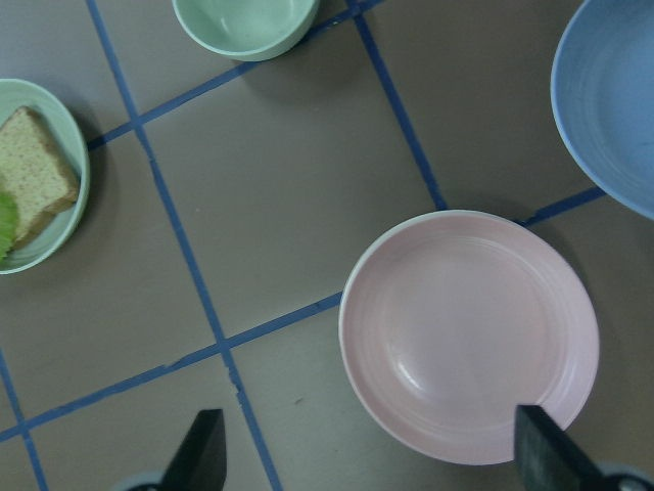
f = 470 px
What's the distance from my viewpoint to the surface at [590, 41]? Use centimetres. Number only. 38.4
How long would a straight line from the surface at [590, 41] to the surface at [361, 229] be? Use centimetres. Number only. 24.3
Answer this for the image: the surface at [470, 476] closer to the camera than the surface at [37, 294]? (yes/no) yes
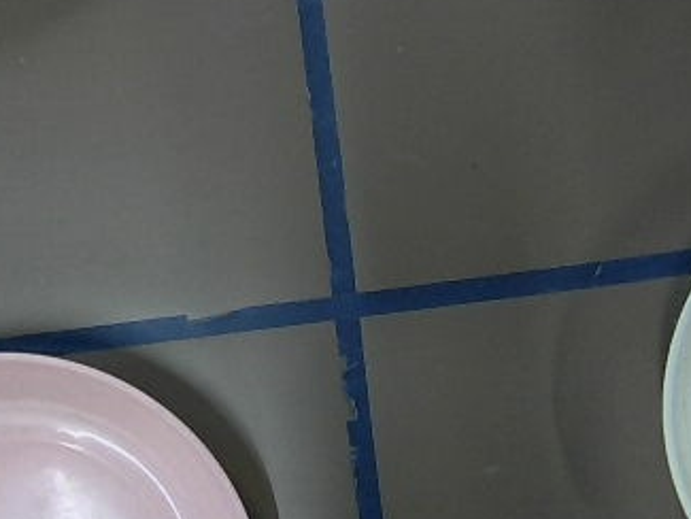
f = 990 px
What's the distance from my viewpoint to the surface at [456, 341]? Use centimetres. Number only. 40.4
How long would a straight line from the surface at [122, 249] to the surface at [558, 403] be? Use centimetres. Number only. 18.9
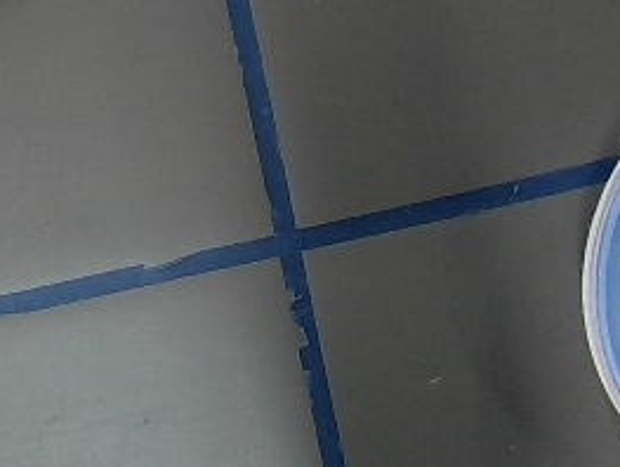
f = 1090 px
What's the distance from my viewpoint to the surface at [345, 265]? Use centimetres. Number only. 49.1
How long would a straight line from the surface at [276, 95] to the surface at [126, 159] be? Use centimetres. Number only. 7.2
